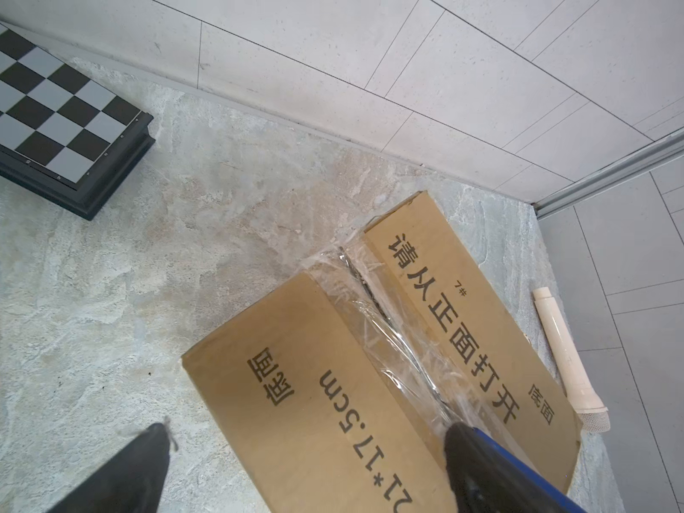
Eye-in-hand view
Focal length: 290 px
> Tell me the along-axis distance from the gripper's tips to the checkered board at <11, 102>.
25.7cm more.
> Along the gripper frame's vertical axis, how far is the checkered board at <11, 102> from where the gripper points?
Roughly 10.3cm up.
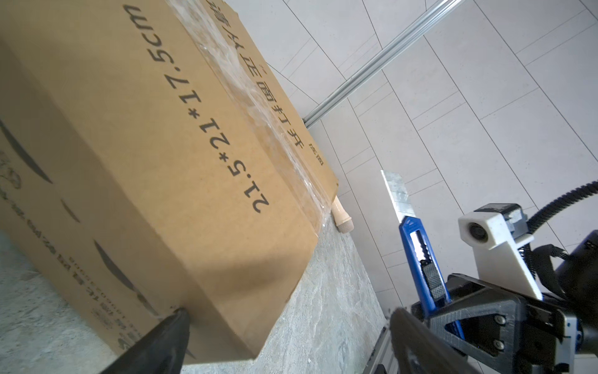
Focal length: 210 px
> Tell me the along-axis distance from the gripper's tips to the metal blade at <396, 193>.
13.1cm more.
